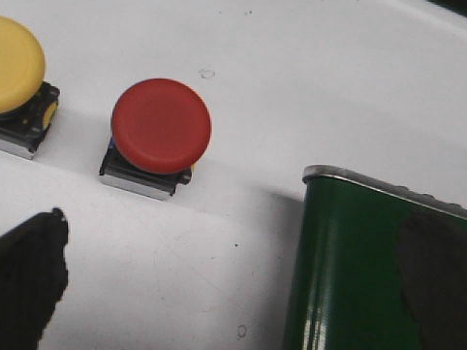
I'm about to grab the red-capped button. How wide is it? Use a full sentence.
A grasp on the red-capped button requires a jaw opening of about 3.8 centimeters.
